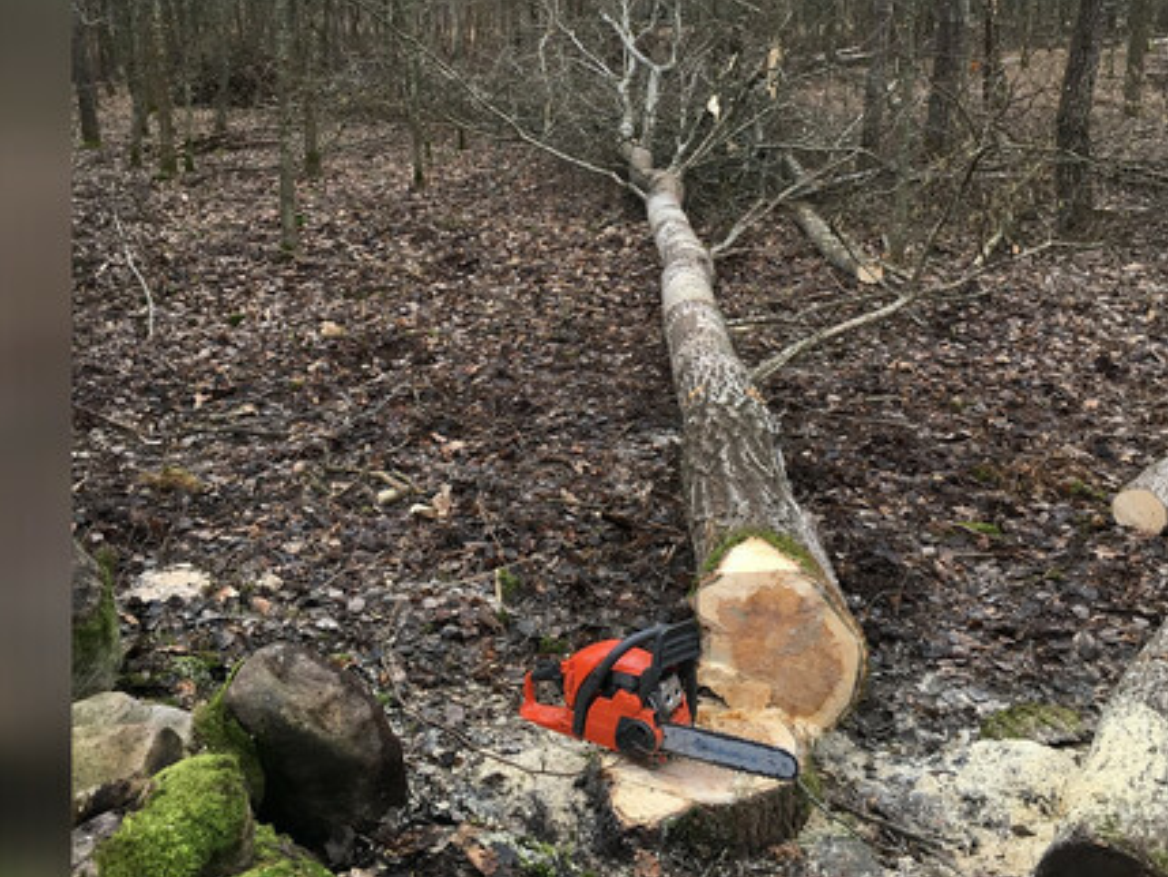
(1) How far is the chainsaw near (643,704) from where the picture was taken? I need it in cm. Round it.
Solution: 384cm.
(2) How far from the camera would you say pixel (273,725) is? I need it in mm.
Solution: 3634mm.
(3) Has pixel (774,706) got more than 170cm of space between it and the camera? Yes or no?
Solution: Yes.
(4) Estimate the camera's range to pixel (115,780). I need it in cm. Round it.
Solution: 347cm.
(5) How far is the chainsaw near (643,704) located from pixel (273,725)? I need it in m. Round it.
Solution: 0.91m.
